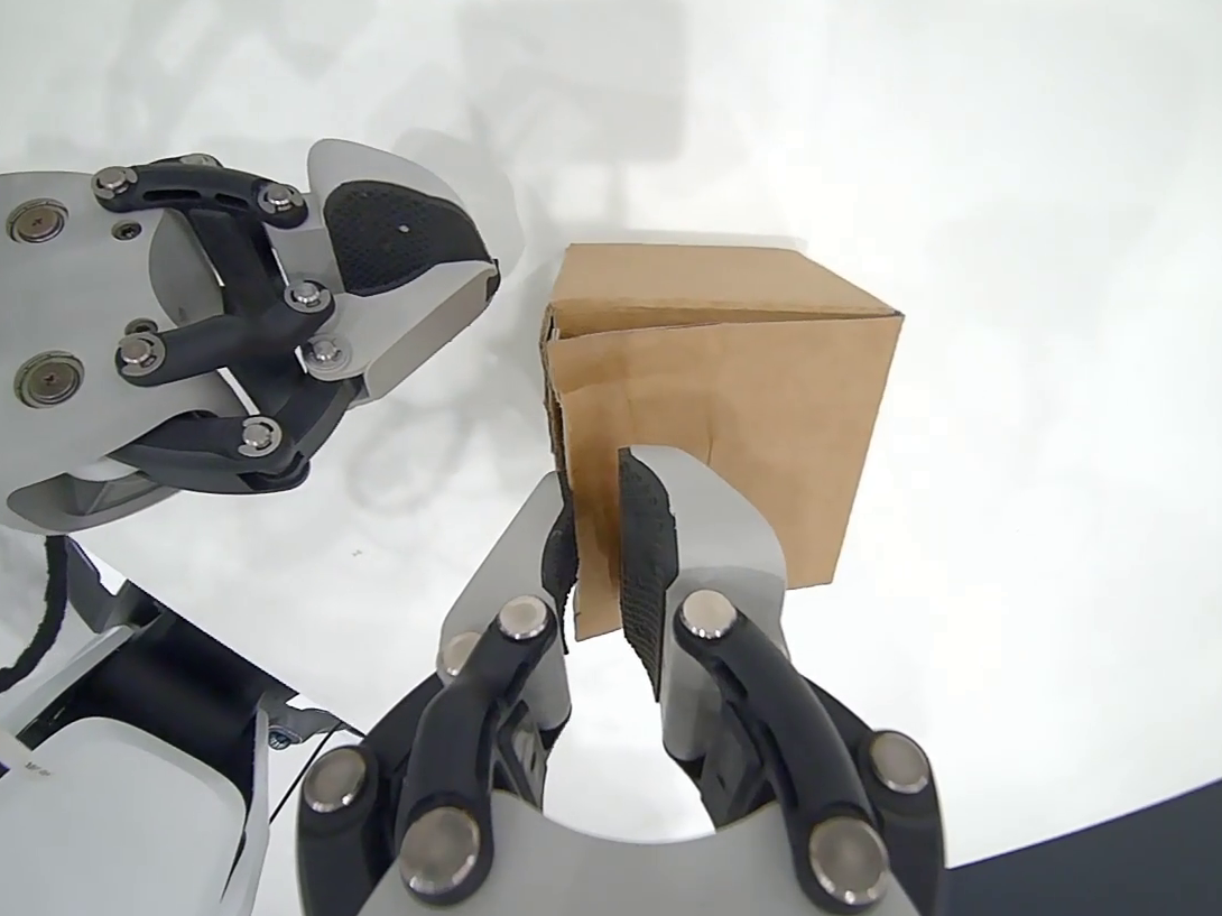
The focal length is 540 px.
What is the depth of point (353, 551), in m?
0.270
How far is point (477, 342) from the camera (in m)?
0.211
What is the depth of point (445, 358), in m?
0.214
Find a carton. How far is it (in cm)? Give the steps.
Pixel: (743, 396)
Edges: (552, 442), (870, 442)
Size in pixels = 870 - 552 = 318 px
Real size: about 7.9 cm
Depth = focal length * real size / size in pixels = 540 * 7.9 / 318 = 13.4 cm
